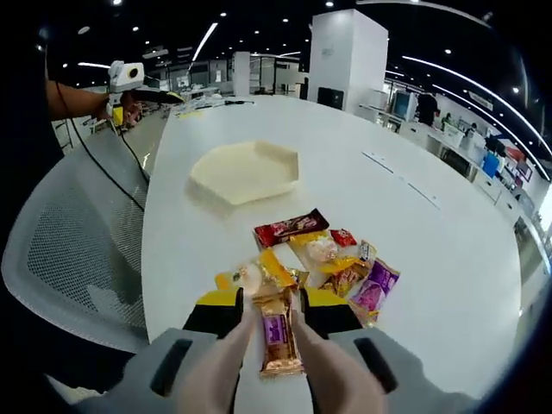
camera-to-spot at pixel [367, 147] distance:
0.546 m
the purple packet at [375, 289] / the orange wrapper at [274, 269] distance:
0.113 m
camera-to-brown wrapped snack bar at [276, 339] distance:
0.125 m
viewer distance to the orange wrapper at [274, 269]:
0.177 m
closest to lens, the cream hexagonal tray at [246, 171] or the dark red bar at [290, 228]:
the dark red bar
